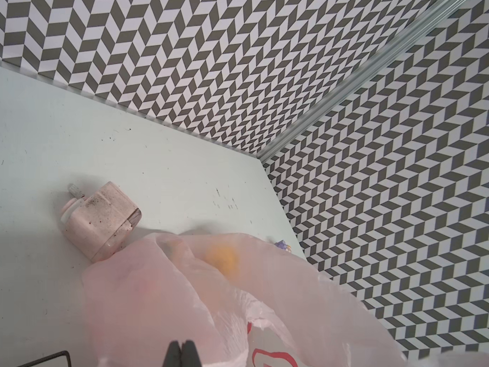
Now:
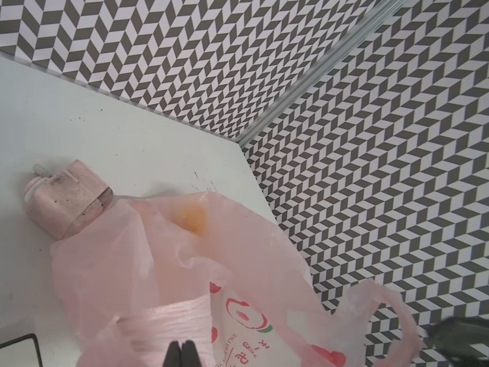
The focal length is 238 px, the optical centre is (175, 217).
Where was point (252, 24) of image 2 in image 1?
[278, 47]
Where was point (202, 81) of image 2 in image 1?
[226, 100]
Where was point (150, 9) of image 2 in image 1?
[180, 36]
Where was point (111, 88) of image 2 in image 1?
[138, 107]
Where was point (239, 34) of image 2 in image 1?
[265, 56]
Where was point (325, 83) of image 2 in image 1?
[352, 102]
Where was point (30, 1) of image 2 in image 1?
[71, 32]
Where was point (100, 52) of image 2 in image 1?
[131, 74]
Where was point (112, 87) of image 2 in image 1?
[140, 107]
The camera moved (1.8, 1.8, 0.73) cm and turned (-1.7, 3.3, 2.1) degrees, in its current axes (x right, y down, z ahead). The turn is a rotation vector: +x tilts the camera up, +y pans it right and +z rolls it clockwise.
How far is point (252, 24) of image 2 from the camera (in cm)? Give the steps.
Match in image 1: (278, 47)
Lens distortion: small, but non-square pixels can throw off triangulation
Estimated depth ~ 50.5 cm
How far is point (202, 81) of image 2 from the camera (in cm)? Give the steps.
Match in image 1: (226, 100)
Lens distortion: small, but non-square pixels can throw off triangulation
Estimated depth ~ 58.6 cm
